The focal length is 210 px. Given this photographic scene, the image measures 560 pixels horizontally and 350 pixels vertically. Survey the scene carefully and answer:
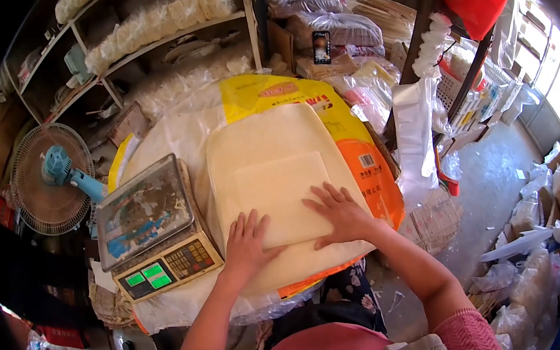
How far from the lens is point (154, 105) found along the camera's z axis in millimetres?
796

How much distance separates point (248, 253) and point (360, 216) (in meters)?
0.221

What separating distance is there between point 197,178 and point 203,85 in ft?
1.596

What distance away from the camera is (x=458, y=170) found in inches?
43.25

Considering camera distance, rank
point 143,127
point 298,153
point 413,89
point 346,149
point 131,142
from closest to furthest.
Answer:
point 413,89 → point 298,153 → point 346,149 → point 131,142 → point 143,127

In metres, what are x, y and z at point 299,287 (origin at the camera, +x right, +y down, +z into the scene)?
(0.043, 0.262, 0.425)

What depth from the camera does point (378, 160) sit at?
21.52 inches

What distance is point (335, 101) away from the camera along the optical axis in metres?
0.682

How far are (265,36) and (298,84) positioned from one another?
580 mm

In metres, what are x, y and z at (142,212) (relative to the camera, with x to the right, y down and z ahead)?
(-0.359, 0.092, 0.443)

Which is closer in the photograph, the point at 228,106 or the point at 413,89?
the point at 413,89

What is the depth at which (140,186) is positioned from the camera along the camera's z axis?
482 mm

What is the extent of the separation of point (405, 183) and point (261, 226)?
340 mm

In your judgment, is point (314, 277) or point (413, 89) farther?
point (314, 277)

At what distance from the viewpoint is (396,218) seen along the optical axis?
0.486 m

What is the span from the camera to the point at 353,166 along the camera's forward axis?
21.16 inches

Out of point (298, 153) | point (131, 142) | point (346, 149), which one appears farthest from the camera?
point (131, 142)

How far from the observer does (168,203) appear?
0.451 meters

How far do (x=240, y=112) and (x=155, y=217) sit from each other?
45.1 centimetres

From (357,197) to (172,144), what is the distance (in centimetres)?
63.2

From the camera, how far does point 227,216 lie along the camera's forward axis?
0.473 m

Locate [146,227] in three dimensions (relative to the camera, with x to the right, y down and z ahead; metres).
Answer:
(-0.333, 0.125, 0.421)

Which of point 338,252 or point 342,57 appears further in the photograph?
point 342,57
